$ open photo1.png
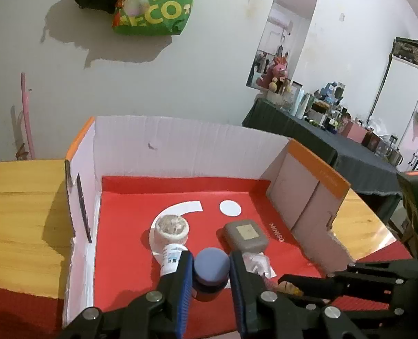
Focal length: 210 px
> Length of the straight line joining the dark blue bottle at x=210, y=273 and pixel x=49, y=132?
1.261 m
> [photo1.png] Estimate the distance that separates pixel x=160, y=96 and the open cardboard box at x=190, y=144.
0.908 m
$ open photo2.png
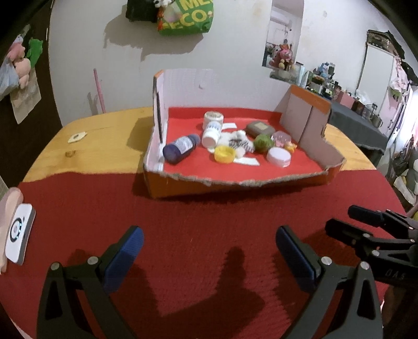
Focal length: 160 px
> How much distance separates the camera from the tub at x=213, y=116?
0.261 m
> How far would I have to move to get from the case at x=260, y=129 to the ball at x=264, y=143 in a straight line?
0.058 m
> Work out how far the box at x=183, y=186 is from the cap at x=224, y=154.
0.094 m
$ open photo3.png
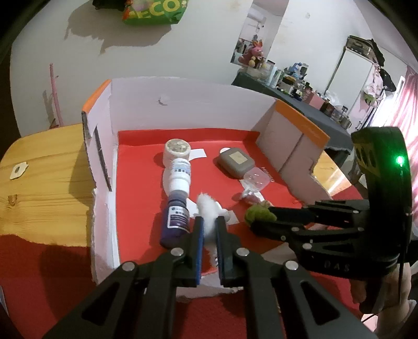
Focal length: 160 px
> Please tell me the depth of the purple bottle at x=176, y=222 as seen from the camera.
0.133 m
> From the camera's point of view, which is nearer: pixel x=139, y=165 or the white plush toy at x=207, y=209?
The white plush toy at x=207, y=209
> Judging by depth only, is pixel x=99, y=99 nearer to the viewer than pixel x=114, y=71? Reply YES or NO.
YES
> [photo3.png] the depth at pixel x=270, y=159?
0.289 m
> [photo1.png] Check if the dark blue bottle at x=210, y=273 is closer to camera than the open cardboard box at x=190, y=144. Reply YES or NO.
YES
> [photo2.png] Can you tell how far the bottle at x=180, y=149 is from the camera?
0.200 m
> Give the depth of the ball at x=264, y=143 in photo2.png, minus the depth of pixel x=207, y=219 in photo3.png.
0.112 m
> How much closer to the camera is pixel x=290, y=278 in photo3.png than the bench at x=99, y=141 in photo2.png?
0.201 m
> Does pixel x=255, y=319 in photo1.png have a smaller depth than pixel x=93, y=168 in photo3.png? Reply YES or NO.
YES
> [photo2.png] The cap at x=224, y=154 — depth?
0.221 m
